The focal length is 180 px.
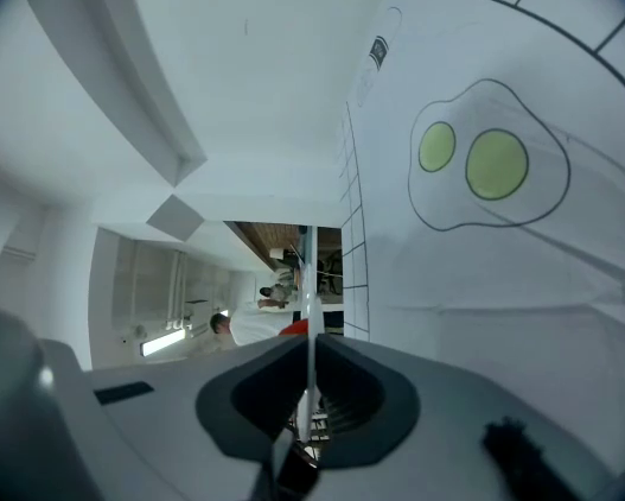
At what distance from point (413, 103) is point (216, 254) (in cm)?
307.9

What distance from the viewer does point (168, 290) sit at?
8.558 ft

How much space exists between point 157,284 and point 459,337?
344.2 centimetres

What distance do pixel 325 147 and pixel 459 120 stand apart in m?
0.702

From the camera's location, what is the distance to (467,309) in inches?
3.61

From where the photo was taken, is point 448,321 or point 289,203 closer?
point 448,321

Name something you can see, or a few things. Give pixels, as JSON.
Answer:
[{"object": "plate", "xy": [306, 260]}]

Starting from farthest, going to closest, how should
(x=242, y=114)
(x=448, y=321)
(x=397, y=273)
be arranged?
(x=242, y=114)
(x=397, y=273)
(x=448, y=321)

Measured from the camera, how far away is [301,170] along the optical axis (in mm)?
795

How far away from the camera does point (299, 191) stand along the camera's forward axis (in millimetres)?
779

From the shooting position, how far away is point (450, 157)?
0.348 feet

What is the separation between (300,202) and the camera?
825mm

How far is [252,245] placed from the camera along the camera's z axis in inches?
89.95

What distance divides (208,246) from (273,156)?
187.3cm

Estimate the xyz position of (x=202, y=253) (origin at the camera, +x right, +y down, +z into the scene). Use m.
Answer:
(-1.831, 0.061, 2.722)

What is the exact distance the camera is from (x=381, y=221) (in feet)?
0.715

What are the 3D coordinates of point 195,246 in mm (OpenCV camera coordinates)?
(-1597, -45, 2199)

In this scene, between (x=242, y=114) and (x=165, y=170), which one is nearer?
(x=242, y=114)
